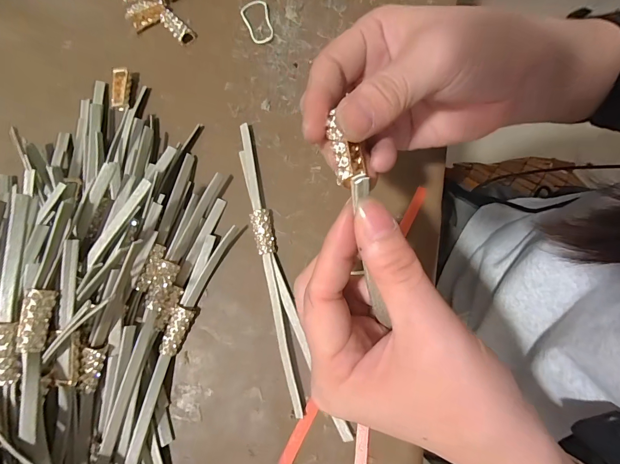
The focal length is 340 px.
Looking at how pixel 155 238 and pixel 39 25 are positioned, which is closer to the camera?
pixel 155 238

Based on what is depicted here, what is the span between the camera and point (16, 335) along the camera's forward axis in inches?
7.59

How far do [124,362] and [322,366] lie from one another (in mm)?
158

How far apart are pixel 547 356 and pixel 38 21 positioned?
0.533 meters

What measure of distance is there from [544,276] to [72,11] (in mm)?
487

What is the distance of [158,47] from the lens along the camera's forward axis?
12.23 inches

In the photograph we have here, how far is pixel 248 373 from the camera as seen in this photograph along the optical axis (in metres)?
0.250

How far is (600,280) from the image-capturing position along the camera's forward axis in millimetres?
247

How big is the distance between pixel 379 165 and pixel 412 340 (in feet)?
0.244

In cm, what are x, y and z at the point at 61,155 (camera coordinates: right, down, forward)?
(-20.6, -6.4, 28.1)

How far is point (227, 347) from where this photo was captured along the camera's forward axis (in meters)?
0.255

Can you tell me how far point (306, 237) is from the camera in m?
0.274

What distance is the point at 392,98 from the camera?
0.144 meters

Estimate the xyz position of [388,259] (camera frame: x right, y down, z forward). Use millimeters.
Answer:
(31, 11, 133)

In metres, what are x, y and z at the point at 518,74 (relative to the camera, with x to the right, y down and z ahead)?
(0.101, -0.076, 0.164)

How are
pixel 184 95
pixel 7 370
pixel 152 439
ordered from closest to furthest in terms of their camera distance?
pixel 7 370
pixel 152 439
pixel 184 95

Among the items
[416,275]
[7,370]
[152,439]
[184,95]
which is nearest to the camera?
[416,275]

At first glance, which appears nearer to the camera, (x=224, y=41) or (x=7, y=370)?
(x=7, y=370)

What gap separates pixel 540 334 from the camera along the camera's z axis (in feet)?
0.969

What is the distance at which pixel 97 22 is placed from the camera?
317mm

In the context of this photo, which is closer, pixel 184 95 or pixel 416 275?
pixel 416 275

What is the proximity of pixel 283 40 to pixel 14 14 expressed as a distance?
0.855 ft

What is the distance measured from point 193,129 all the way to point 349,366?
0.242 metres
